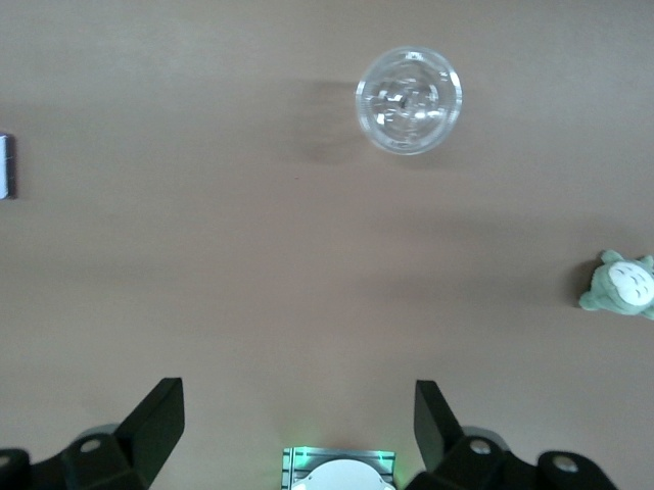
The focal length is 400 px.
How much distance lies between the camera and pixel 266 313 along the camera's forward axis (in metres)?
0.601

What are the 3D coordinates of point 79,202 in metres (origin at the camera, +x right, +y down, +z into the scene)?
(-0.347, -0.061, 0.544)

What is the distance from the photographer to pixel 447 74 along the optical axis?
39.7cm

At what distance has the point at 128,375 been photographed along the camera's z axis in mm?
632

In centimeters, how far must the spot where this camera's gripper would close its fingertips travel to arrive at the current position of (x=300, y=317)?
44.5

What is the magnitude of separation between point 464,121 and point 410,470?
59.6 cm

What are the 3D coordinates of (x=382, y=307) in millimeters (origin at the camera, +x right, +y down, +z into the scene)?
(81, 93, 601)

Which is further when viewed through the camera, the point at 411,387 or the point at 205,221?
the point at 411,387

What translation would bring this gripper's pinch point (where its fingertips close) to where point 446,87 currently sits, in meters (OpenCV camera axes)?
(0.129, -0.222, 0.237)

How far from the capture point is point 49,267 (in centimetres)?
57.3

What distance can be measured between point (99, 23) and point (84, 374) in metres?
0.514

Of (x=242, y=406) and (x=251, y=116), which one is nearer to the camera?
(x=251, y=116)

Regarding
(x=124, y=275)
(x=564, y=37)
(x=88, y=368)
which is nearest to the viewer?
(x=564, y=37)

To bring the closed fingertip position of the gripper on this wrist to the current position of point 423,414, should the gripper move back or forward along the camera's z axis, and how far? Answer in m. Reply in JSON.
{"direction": "back", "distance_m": 0.029}

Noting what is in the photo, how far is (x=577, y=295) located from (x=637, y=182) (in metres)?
0.181

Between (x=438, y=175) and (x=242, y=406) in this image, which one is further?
(x=242, y=406)

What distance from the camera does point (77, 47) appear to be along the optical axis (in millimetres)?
484

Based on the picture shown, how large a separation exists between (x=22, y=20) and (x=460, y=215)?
0.606 m

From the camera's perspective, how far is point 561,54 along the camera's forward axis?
0.496m

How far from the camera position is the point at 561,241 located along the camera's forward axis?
573 millimetres

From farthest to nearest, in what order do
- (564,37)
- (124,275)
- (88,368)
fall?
1. (88,368)
2. (124,275)
3. (564,37)

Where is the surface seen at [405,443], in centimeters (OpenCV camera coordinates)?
(13.1, 34.3, 68.4)

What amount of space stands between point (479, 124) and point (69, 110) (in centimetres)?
53.5

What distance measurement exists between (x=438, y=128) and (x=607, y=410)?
1.985ft

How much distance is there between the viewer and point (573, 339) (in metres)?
0.625

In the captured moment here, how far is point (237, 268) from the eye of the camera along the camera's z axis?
578 mm

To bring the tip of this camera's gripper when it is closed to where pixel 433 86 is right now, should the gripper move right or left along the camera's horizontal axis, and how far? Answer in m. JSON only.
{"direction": "right", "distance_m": 0.118}
